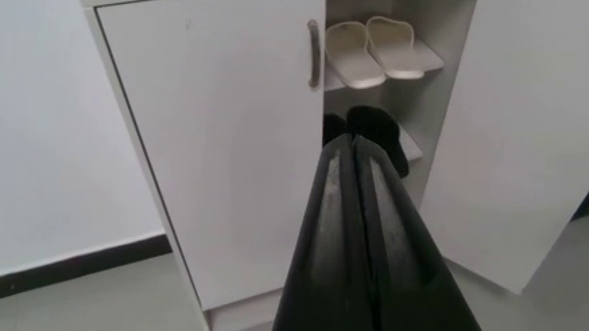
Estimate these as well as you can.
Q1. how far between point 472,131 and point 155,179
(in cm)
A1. 43.9

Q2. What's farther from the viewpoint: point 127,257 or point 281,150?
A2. point 127,257

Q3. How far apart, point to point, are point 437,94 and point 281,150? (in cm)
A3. 28.0

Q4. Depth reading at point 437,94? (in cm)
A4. 67.8

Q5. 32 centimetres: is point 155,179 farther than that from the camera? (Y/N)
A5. Y

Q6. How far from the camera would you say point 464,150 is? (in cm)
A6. 65.8

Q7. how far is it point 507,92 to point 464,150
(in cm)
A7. 12.1

